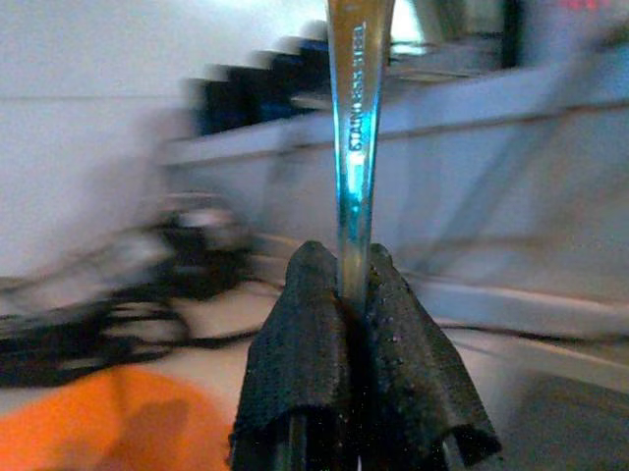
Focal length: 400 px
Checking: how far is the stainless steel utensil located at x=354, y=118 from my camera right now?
Approx. 2.8 in.

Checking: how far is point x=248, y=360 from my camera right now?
Approx. 2.6 in.

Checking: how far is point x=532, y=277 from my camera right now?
Approx. 13.9 in.

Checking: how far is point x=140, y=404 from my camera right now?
Approx. 10.8 in.

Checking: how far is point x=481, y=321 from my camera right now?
Approx. 14.9 in.

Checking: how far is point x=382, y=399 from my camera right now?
Approx. 2.3 in.

